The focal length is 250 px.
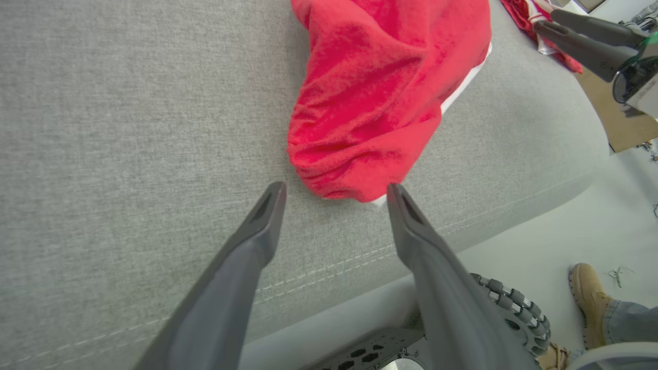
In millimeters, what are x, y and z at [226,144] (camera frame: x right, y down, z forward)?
(-54, -17, 132)

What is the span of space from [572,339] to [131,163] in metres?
1.050

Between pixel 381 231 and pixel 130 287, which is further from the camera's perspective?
pixel 381 231

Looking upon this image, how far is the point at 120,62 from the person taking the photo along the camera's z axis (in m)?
0.120

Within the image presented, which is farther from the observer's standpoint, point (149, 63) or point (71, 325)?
point (149, 63)

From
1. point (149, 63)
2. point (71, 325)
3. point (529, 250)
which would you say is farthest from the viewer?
point (529, 250)

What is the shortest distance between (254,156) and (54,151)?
0.276ft

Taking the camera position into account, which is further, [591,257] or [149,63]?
[591,257]

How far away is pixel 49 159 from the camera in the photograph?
0.100m

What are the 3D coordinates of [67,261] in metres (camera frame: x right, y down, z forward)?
(-0.105, 0.034, 0.095)

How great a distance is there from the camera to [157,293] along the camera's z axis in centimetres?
10.7

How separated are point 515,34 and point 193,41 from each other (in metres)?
0.442

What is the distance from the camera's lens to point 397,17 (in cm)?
12.2

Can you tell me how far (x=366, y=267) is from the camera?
16.6cm

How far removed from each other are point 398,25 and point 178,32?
11.9 centimetres

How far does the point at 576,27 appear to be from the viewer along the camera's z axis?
0.760 ft

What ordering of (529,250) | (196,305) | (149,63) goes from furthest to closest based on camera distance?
(529,250) → (149,63) → (196,305)

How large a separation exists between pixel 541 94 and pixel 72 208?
0.466 metres

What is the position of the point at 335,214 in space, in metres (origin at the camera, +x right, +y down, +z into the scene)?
(0.004, 0.023, 0.150)

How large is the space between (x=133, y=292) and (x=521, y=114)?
0.368 metres

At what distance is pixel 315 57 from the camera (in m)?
0.112

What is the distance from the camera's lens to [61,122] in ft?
0.341

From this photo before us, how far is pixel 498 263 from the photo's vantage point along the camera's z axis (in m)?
0.643
